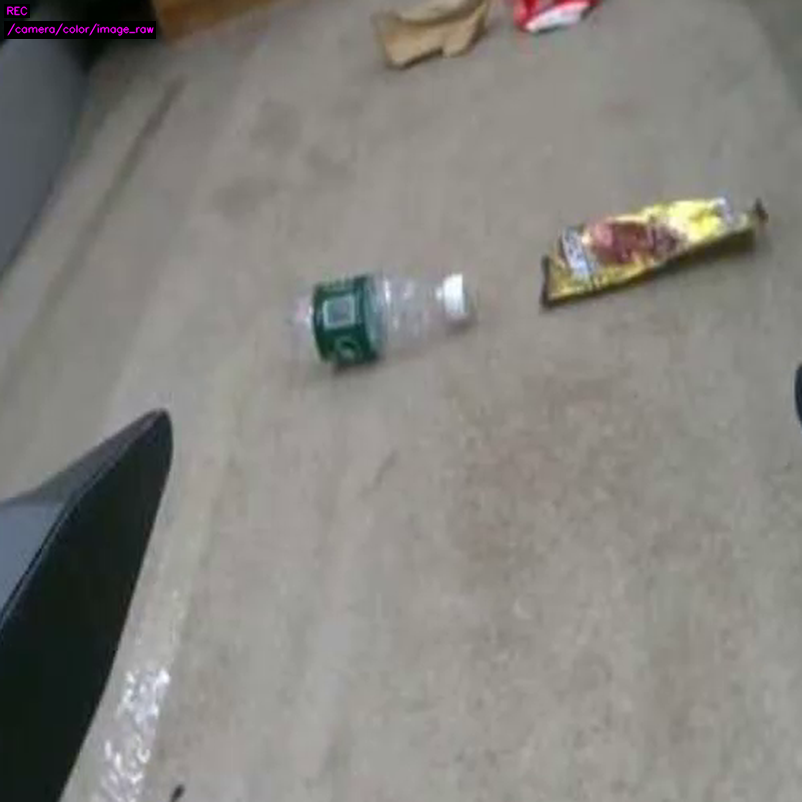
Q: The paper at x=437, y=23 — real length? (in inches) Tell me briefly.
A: The true length of the paper at x=437, y=23, not its pixel size, is 6.7 in.
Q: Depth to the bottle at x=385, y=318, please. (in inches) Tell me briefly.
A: Relative to the camera, the bottle at x=385, y=318 sits at a depth of 30.1 in.
